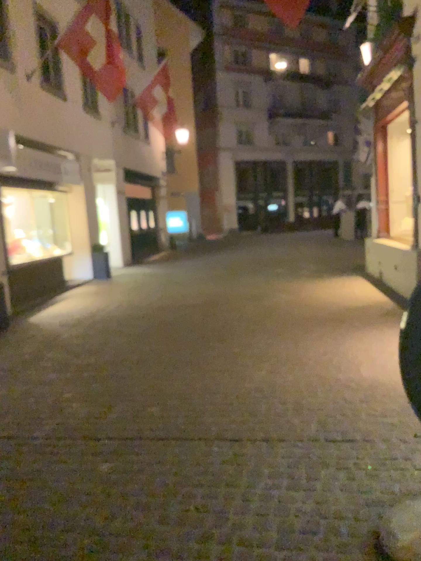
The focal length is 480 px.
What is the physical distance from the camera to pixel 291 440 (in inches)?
119

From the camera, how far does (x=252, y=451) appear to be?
2930 millimetres

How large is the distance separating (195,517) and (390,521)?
921 millimetres

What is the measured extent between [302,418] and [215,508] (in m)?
1.08

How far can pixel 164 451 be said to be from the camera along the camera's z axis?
307 cm

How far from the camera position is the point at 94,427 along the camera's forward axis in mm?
3564

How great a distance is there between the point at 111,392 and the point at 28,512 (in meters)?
1.65

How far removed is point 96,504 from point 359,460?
1480 mm

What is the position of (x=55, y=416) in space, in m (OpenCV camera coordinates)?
(-1.25, 1.15, 3.86)

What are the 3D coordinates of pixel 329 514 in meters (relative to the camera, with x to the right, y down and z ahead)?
(0.57, 1.15, 2.27)

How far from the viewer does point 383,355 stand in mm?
4250

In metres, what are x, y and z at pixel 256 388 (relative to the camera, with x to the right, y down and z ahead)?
(0.39, 0.94, 3.95)

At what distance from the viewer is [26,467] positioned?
3.10 metres

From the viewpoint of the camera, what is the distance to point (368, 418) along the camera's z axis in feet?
10.4

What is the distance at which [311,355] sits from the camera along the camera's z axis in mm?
4547

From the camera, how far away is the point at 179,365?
4754mm
